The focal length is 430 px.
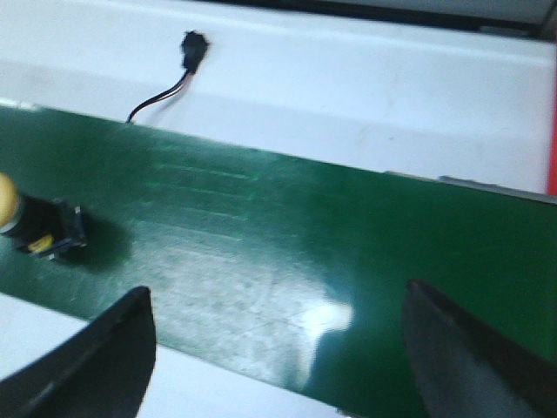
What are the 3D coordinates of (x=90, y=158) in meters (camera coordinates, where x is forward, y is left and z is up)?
(0.323, 0.139, 0.030)

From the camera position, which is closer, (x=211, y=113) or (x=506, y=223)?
(x=506, y=223)

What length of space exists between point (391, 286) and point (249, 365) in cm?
9.7

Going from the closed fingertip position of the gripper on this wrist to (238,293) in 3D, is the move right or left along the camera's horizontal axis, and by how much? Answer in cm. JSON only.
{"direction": "left", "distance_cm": 2.7}

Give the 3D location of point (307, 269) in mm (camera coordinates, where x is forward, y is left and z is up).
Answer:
(269, -20, -44)

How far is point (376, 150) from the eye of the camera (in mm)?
359

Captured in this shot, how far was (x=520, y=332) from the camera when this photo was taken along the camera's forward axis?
24.0 cm

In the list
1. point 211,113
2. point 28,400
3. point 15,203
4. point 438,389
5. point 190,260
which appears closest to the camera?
point 28,400

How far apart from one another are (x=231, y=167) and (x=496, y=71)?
9.57 inches

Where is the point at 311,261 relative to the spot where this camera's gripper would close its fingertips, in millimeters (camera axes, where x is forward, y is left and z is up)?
(154, -19, -8)

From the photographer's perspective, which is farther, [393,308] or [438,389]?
[393,308]

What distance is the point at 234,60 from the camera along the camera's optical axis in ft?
1.36

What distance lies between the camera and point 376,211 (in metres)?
0.27

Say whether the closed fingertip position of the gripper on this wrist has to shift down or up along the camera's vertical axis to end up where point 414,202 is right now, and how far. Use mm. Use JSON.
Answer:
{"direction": "up", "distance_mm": 30}

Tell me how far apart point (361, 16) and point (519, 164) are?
196 mm

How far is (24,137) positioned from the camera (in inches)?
13.40

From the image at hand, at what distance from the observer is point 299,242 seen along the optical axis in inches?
10.85

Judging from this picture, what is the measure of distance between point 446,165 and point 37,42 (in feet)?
1.43

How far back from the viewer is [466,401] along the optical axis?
0.264 ft

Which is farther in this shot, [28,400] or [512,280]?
[512,280]

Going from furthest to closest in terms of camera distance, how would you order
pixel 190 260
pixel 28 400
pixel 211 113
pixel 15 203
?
pixel 211 113 > pixel 190 260 > pixel 15 203 > pixel 28 400

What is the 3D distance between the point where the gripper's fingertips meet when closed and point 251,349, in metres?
0.16

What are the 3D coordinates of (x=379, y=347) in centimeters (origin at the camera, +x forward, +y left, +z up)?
(24.9, -6.0, -8.6)

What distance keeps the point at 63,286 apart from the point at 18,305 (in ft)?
0.38

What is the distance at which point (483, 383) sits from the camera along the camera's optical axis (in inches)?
2.92

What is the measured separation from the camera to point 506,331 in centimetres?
24.1

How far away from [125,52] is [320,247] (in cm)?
30.7
